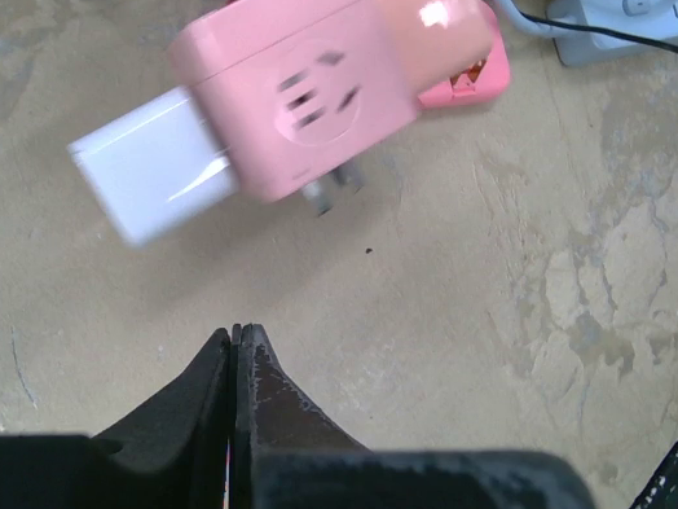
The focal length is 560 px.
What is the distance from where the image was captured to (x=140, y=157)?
15.7 cm

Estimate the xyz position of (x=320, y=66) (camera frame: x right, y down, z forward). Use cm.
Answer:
(-0.6, -5.3, 15.5)

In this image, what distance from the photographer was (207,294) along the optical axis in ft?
0.828

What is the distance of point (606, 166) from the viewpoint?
0.353m

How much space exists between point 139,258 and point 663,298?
30.7 cm

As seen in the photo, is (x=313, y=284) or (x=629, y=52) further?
(x=629, y=52)

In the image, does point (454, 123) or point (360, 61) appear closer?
point (360, 61)

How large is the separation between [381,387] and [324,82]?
0.560ft

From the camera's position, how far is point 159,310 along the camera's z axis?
24.4 centimetres

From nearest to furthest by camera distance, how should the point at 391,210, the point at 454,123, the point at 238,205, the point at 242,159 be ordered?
the point at 242,159, the point at 238,205, the point at 391,210, the point at 454,123

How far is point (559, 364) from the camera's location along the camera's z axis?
1.063 ft

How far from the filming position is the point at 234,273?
0.259m

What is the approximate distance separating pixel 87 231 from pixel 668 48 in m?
0.348

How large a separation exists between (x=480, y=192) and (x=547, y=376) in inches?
4.21

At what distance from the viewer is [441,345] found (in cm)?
29.7

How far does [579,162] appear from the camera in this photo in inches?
13.60

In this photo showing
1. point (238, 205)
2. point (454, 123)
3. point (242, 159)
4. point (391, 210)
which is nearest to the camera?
point (242, 159)

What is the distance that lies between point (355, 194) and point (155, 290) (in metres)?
0.111

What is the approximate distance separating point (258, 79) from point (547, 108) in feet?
0.795

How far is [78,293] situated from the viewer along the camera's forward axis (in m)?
0.231

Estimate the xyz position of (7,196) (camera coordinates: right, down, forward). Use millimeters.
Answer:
(-143, -25, 223)

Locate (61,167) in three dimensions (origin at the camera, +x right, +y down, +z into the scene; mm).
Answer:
(-124, -39, 233)
